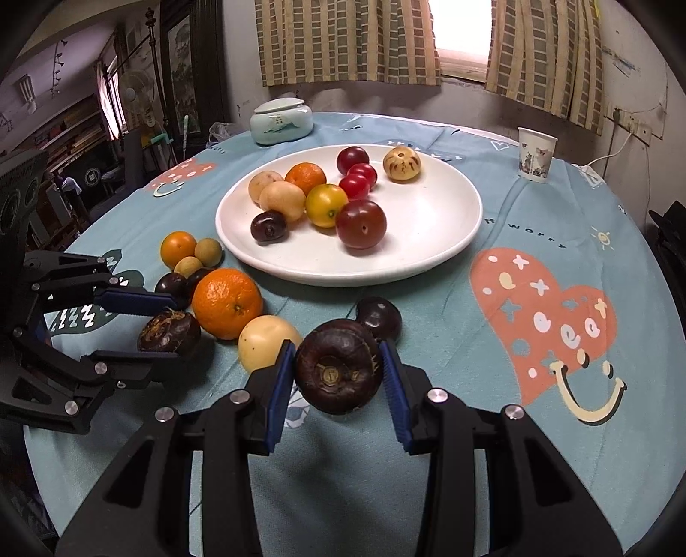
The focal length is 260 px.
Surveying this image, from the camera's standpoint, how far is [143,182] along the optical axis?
154.8 centimetres

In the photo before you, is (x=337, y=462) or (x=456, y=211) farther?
(x=456, y=211)

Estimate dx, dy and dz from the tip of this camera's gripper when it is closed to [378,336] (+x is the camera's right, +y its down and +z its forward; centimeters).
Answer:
(2.1, -0.5, 1.5)

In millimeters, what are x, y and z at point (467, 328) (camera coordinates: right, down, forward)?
(84, 32, 156)

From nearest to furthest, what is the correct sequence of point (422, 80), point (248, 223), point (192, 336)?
point (192, 336)
point (248, 223)
point (422, 80)

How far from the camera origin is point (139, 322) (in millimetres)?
175

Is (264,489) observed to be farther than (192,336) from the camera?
No

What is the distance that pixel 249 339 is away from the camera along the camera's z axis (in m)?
0.13

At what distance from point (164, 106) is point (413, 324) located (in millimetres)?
2196

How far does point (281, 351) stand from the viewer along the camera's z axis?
0.11m

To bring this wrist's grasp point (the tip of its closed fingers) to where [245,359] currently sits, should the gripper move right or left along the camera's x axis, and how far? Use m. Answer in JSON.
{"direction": "left", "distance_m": 0.050}

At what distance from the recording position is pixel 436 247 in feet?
0.66

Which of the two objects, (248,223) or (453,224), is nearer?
(453,224)

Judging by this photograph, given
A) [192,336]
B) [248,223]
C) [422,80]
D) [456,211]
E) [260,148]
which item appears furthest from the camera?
[422,80]

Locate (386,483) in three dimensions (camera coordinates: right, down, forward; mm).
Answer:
(23, 100, 99)

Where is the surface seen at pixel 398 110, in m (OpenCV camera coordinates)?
(0.257, -0.736, 0.949)

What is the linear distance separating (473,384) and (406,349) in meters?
0.05

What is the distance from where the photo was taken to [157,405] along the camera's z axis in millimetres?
127

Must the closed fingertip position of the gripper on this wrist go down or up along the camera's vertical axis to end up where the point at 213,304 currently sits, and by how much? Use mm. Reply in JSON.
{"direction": "up", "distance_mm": 22}

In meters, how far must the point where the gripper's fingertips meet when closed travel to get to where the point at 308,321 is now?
0.05

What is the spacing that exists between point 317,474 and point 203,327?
10.9cm

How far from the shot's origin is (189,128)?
1317 millimetres

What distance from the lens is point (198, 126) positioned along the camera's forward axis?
1274 mm

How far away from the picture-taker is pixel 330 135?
47.1 centimetres

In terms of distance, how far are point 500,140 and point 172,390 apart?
2.219 feet

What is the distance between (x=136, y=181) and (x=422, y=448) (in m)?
2.27

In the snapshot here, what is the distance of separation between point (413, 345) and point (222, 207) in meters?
0.21
